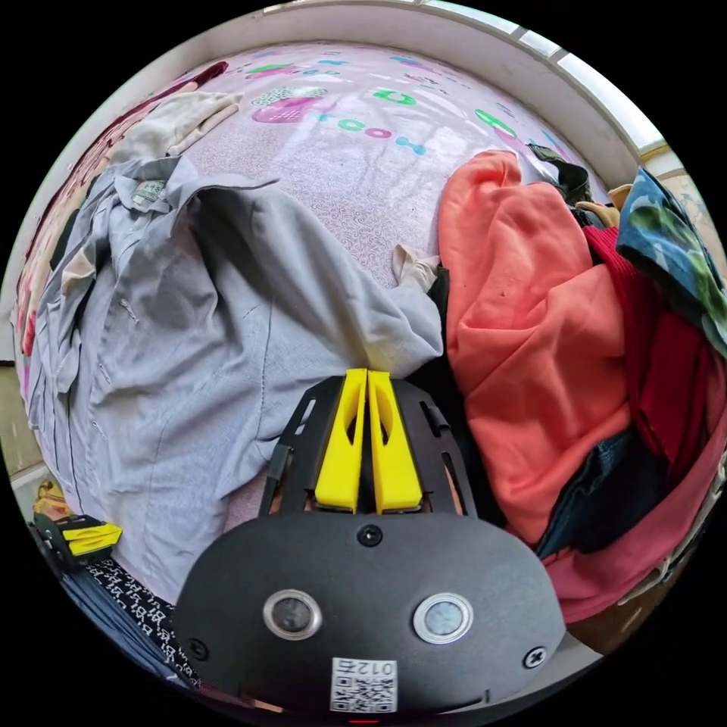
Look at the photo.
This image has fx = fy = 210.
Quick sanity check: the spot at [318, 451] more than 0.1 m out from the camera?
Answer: no
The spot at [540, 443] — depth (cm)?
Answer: 12.6 cm
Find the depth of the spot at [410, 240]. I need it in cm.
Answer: 20.4 cm
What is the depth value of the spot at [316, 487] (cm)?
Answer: 6.0 cm
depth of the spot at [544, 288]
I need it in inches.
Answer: 5.5 in
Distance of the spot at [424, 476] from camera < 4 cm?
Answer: no
